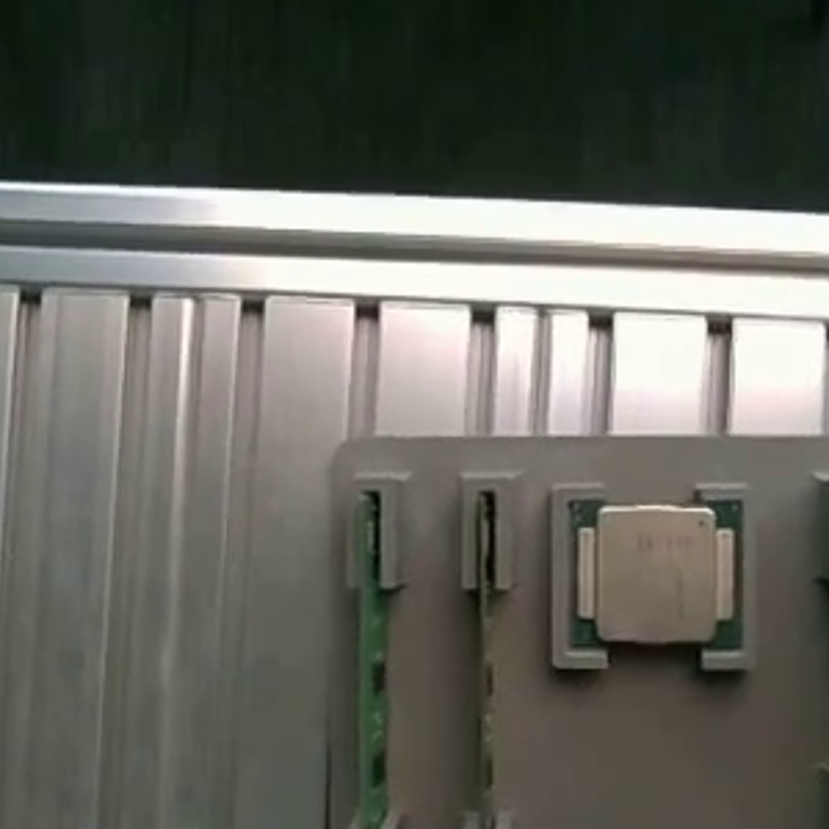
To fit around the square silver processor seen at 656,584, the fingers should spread 3.9 cm.
